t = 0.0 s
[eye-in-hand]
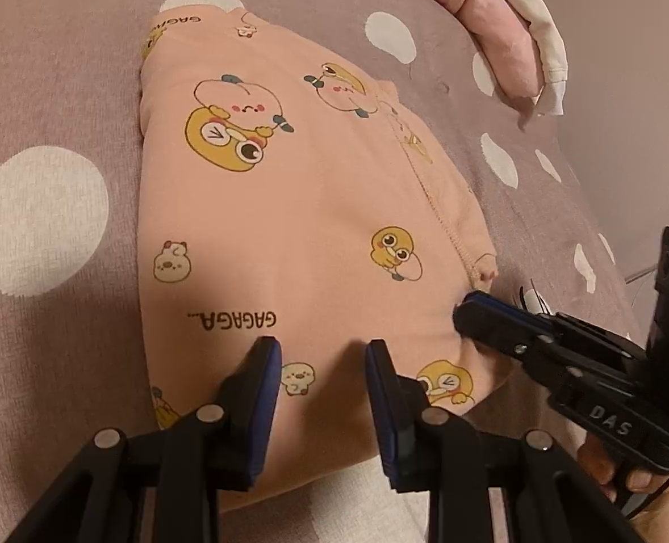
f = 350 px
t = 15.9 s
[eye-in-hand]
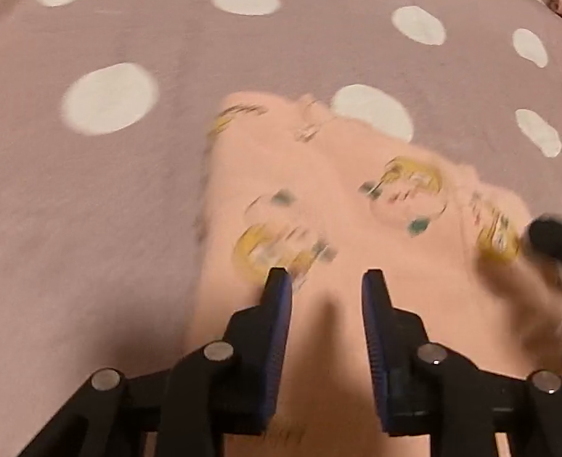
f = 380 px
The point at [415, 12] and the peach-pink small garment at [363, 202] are 32 cm apart.
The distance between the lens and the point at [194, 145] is 22 cm.
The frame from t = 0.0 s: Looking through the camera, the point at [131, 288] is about 11 cm away.
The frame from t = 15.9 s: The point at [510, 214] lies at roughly 19 cm from the camera.
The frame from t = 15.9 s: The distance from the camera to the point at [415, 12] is 37 cm.
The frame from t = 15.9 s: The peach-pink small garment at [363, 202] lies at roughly 19 cm from the camera.
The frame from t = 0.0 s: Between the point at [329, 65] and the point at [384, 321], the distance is 15 cm.
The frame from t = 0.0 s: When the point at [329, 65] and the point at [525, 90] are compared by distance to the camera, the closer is the point at [329, 65].
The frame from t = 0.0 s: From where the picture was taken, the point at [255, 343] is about 11 cm away.
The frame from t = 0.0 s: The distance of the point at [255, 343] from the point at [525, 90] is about 51 cm.
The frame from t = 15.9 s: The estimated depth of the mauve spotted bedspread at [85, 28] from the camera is 26 cm.
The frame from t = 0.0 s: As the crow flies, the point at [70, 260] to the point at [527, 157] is 49 cm.
